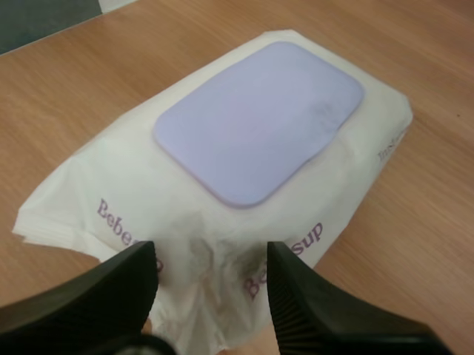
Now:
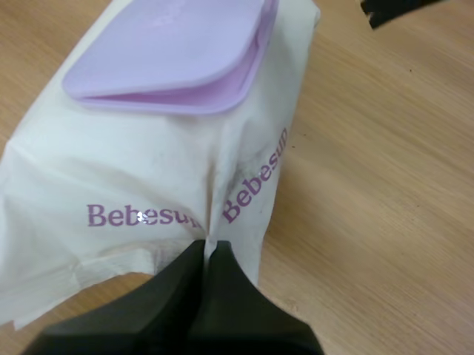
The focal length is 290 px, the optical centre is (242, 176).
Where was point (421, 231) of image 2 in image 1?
[460, 284]
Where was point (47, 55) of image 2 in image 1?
[122, 91]
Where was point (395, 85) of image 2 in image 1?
[440, 131]
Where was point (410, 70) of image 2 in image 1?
[457, 116]
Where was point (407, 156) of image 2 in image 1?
[449, 204]
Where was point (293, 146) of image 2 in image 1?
hidden
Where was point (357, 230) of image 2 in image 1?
[392, 275]
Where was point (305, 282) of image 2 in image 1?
hidden
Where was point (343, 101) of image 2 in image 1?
hidden
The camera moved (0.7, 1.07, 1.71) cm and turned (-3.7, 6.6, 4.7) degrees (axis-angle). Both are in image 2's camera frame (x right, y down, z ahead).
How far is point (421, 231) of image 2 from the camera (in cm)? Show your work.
Match in image 1: (460, 284)
Lens distortion: small
Without the rotation = (460, 284) rotated by (3.7, -6.6, -4.7) degrees = (415, 241)
Shift in y = 241 - 231 = 10 px
Pixels from centre = 241 - 176 = 65 px
Depth = (focal length × move down - pixels from centre × move ahead) / shift = (290 × 1.07 - 65 × 1.71) / 10 = (310.3 - 111.15) / 10 = 199.15 / 10 = 19.9 cm
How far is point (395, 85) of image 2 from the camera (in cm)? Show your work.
Match in image 1: (440, 131)
Lens distortion: small
Without the rotation = (440, 131) rotated by (3.7, -6.6, -4.7) degrees = (392, 101)
Shift in y = 101 - 85 = 16 px
Pixels from centre = 101 - 176 = -75 px
Depth = (focal length × move down - pixels from centre × move ahead) / shift = (290 × 1.07 - (-75) × 1.71) / 16 = (310.3 - (-128.25)) / 16 = 438.55 / 16 = 27.4 cm
